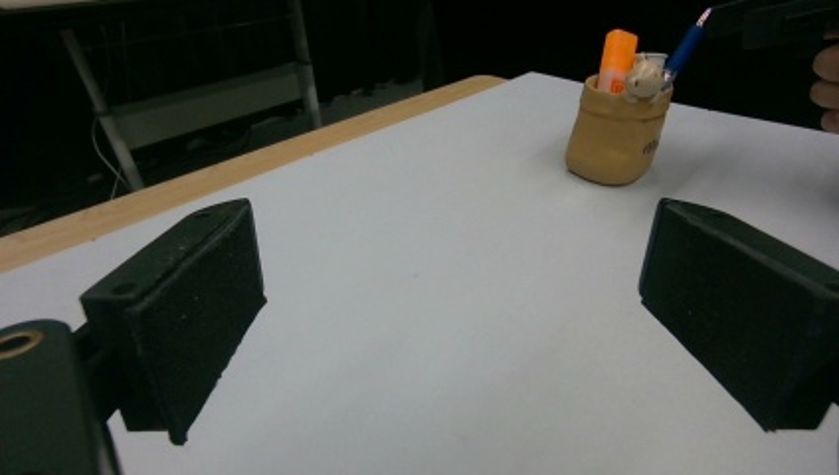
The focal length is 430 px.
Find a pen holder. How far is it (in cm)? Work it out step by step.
Location: (618, 123)
Edge pixels: (576, 119), (658, 142)
Apparent size = sqrt((658 - 576)**2 + (142 - 119)**2) = 85 px
Actual size ~ 7.1 cm
Distance = focal length * actual size / apparent size = 430 * 7.1 / 85 = 35.9 cm
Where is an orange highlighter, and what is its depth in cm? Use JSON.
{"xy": [622, 42], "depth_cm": 37.1}
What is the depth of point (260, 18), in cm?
190.0
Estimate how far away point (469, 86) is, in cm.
68.0
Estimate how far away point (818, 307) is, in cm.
6.1
